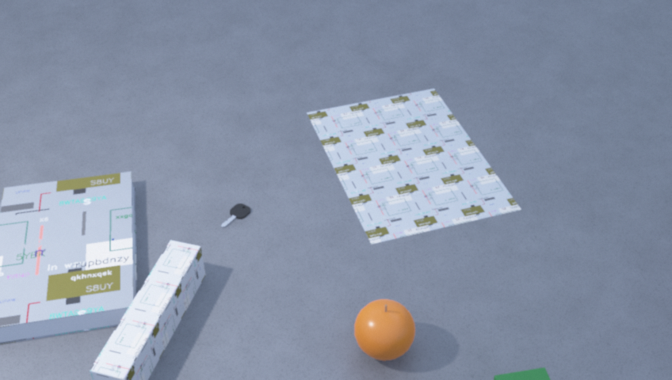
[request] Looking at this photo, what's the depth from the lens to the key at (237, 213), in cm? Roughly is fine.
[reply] 106 cm or so.
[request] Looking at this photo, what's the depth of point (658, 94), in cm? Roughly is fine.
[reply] 126 cm or so.
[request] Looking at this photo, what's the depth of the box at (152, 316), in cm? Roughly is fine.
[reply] 87 cm or so.
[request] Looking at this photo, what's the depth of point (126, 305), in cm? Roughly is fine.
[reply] 91 cm or so.
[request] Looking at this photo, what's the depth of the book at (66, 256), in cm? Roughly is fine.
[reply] 97 cm or so.
